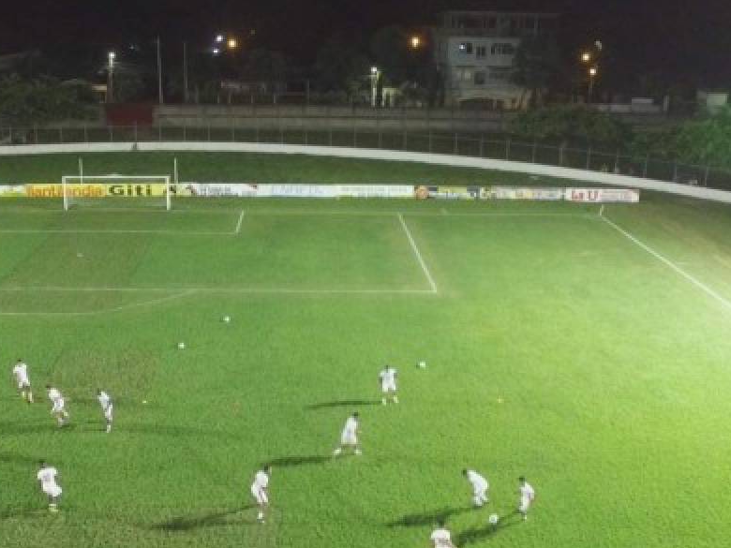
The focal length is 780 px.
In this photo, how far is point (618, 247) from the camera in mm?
38182

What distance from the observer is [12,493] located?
15618mm

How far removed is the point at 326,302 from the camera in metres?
28.6

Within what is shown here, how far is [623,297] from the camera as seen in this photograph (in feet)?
99.6

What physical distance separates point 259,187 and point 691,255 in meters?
24.9

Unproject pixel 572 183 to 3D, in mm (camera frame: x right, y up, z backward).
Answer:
(14158, 6265, -54887)

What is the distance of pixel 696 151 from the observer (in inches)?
2128

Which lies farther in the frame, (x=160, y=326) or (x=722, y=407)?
(x=160, y=326)

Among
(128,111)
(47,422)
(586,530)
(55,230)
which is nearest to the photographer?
(586,530)

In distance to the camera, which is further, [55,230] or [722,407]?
[55,230]

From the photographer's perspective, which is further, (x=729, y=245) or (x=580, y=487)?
(x=729, y=245)

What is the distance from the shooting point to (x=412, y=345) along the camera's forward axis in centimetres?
2472

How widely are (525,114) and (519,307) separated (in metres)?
38.4

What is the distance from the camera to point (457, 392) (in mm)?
21410

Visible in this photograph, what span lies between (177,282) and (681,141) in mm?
39283

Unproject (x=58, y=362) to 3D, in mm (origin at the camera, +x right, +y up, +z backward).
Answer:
(-8924, -2564, -22145)

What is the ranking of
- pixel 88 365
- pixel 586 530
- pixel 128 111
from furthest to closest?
pixel 128 111 → pixel 88 365 → pixel 586 530

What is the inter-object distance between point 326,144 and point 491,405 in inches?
1800

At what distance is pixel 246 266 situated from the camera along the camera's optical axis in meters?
33.1

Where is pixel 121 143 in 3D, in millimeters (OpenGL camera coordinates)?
(-19386, 10351, -60730)

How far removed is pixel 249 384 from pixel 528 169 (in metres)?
40.9

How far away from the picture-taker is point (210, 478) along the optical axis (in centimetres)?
1659

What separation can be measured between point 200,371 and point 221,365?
72cm
